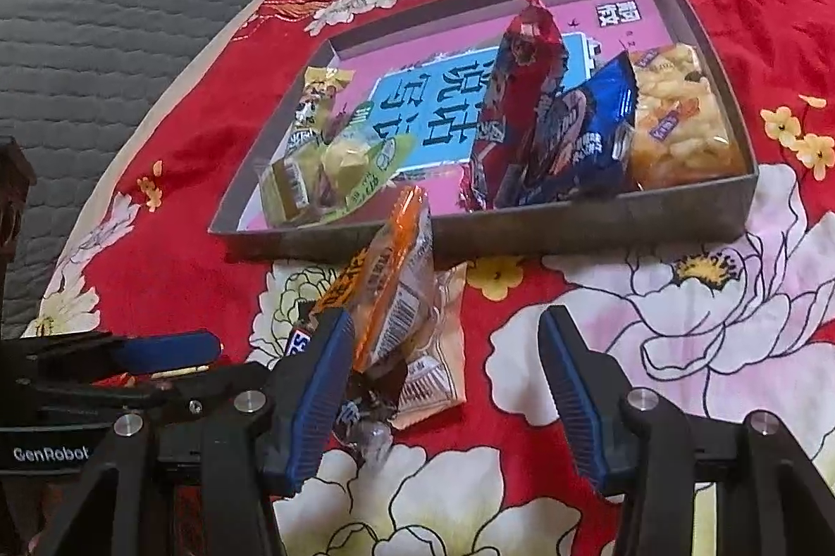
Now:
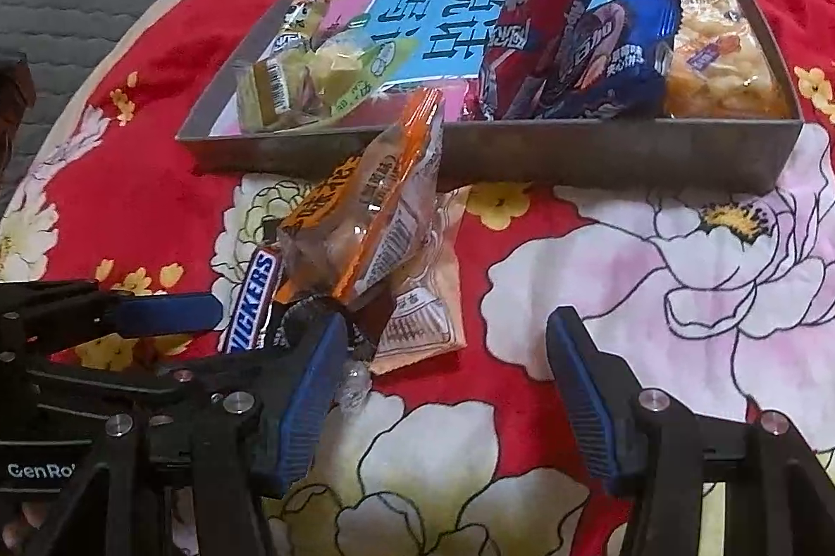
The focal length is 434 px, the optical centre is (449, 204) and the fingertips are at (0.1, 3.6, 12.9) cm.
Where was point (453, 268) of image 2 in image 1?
[457, 336]
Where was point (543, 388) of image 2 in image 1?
[540, 432]
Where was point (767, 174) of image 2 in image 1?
[733, 223]
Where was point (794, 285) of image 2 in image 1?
[761, 322]
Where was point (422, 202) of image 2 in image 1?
[421, 283]
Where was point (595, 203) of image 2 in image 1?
[578, 269]
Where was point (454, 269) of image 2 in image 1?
[458, 337]
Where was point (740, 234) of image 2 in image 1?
[710, 282]
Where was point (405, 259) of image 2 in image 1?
[411, 332]
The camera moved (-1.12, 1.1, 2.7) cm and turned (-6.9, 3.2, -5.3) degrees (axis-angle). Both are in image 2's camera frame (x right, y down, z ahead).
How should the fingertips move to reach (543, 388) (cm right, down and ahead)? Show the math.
Same point in image 1: (540, 432)
Lens distortion: significant, but it mostly cancels in the depth
Without the rotation = (540, 432) rotated by (6.9, -3.2, 5.3) degrees = (493, 373)
Disparity in x = 493 - 543 = -50 px
Pixels from centre = 493 - 449 = 44 px
Depth = (focal length * move right - pixels from centre * move ahead) / disparity = (434 * (-1.12) - 44 * 2.7) / (-50) = (-486.08 - 118.8) / (-50) = -604.88 / (-50) = 12.1 cm
Right of the camera ≈ 2.8 cm
Down from the camera ≈ 5.6 cm
Offset = (right, down, depth) - fingertips = (2.8, 5.6, 12.1) - (0.1, 3.6, 12.9) = (2.7, 2.0, -0.8) cm
Between the fingers? maybe
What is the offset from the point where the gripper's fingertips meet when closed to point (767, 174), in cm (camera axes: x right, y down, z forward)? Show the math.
Same point in image 1: (733, 223)
Lens distortion: too large to triangulate
Estimated depth ≈ 13.1 cm
Right of the camera ≈ 12.0 cm
Down from the camera ≈ -1.1 cm
Offset = (right, down, depth) - fingertips = (12.0, -1.1, 13.1) - (0.1, 3.6, 12.9) = (11.9, -4.7, 0.2) cm
Between the fingers? no
